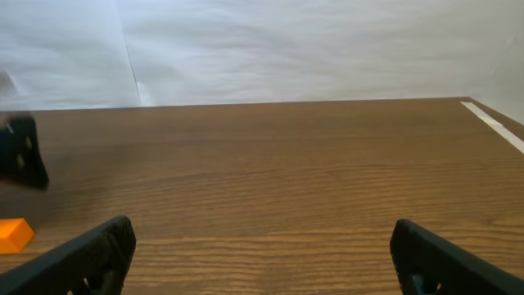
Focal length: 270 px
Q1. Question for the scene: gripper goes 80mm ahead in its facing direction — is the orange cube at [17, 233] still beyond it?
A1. yes

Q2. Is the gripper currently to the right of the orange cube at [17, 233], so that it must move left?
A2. yes

